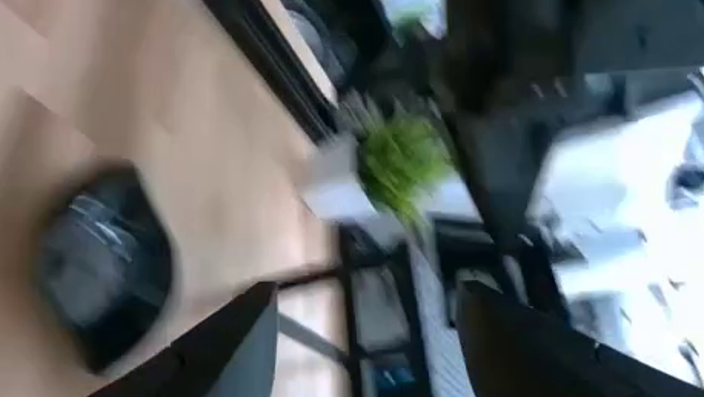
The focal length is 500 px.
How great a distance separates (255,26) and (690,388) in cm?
52.6

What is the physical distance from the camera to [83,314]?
0.209 m

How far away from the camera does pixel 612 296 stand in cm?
333.7

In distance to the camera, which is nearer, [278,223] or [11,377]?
[11,377]

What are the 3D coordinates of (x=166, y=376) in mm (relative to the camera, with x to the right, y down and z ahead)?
(-24, 23, 63)

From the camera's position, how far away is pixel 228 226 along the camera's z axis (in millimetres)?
389

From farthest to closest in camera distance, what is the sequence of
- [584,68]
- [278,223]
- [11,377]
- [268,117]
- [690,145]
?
[690,145] → [268,117] → [278,223] → [11,377] → [584,68]

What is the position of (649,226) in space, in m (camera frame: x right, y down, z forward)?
(1.885, 0.183, 3.244)

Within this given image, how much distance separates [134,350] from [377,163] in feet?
1.077

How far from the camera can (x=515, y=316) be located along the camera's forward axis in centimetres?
8.6

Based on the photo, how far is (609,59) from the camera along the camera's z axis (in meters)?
0.162

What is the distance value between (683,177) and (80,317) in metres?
3.630

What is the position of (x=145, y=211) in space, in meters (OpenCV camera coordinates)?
(-0.111, 0.007, 0.262)

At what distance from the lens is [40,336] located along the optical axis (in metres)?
0.210

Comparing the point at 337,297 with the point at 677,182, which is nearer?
the point at 337,297

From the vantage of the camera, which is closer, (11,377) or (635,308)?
(11,377)

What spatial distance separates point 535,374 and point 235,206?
357 millimetres

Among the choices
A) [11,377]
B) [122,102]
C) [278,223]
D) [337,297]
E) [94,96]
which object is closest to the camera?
[11,377]

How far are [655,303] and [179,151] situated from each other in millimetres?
3516

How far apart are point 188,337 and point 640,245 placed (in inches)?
145.57

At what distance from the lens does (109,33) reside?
1.035ft

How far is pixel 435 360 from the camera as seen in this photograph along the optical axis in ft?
1.010

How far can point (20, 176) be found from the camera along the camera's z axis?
223mm
